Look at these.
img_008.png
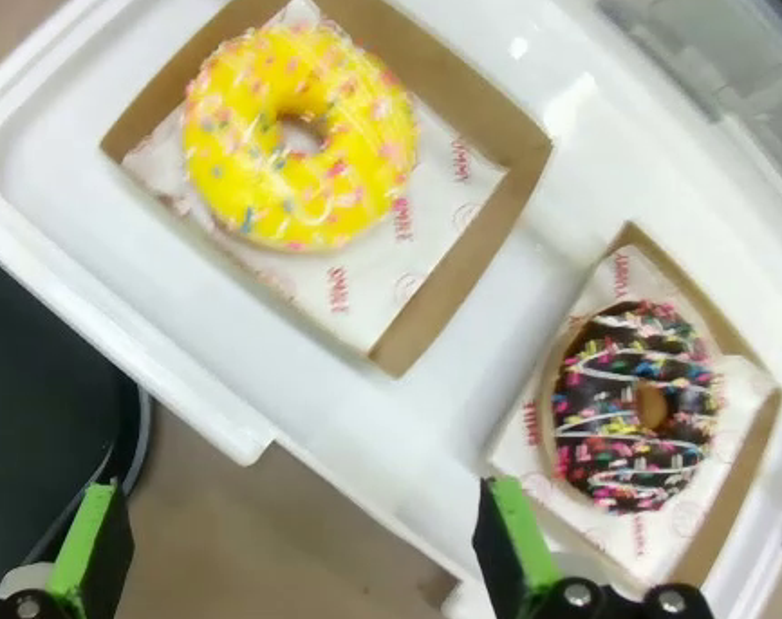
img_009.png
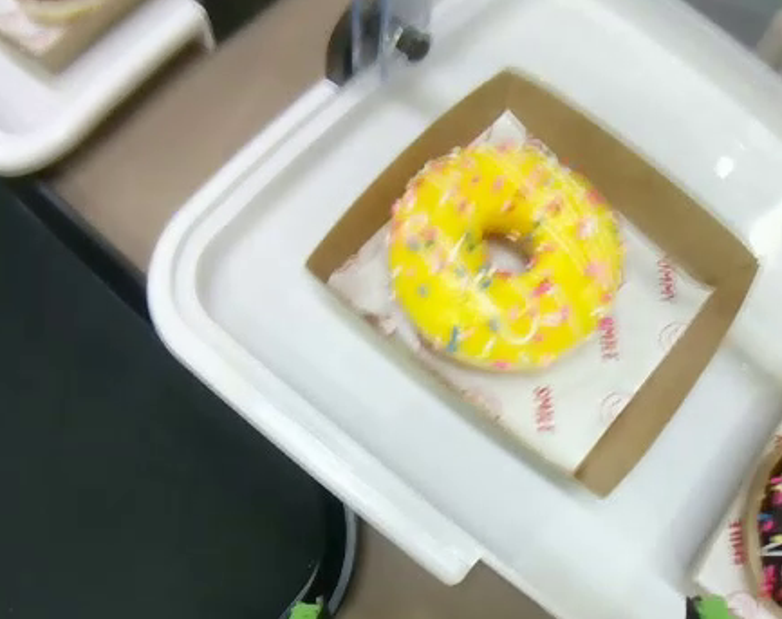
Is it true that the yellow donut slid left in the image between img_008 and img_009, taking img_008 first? no
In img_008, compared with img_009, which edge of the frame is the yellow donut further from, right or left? right
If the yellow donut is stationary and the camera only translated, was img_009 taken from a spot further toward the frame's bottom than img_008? no
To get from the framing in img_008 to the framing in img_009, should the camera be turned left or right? left
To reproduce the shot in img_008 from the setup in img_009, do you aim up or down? down
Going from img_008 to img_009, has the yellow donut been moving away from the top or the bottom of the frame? the top
